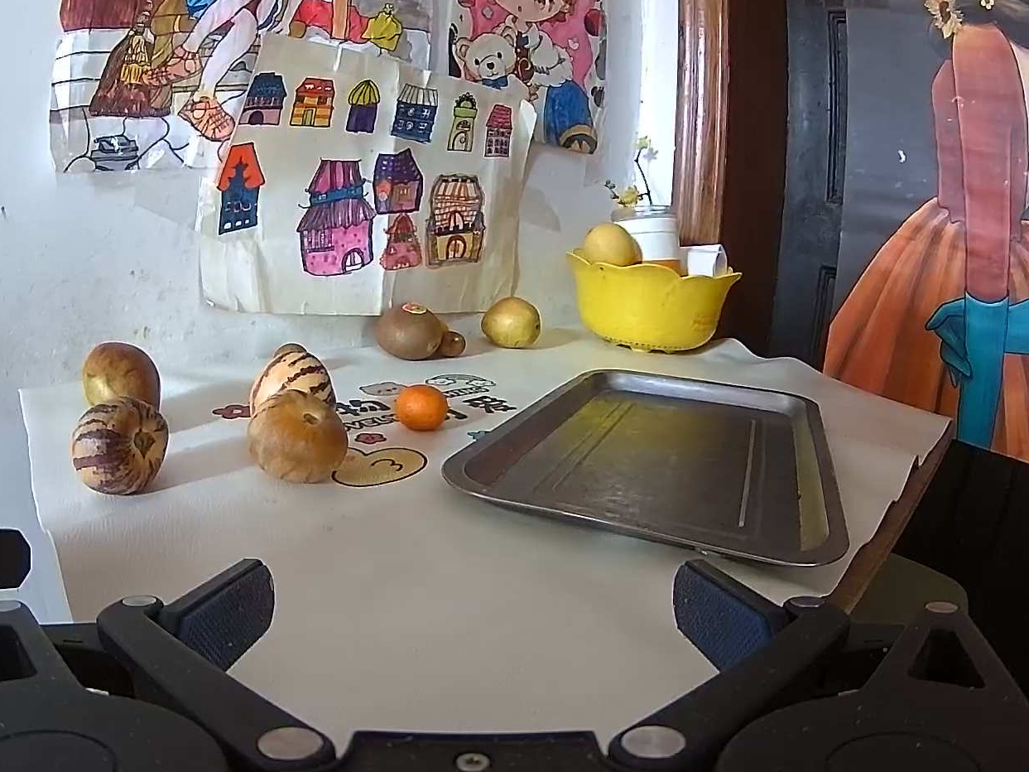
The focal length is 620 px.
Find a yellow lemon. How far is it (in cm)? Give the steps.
Position in the image: (510, 322)
Edges: (481, 322), (540, 322)
Apparent size = 540 - 481 = 59 px
Actual size ≈ 6.4 cm
Distance from the camera = focal length · actual size / apparent size = 620 · 6.4 / 59 = 67.3 cm
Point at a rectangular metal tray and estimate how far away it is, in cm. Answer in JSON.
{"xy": [657, 467], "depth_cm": 36.6}
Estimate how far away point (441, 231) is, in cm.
63.1
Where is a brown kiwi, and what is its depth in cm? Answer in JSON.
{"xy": [413, 332], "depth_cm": 56.8}
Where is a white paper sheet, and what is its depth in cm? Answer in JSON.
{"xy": [467, 591], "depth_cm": 23.4}
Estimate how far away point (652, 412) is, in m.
0.47
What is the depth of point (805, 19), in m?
0.73
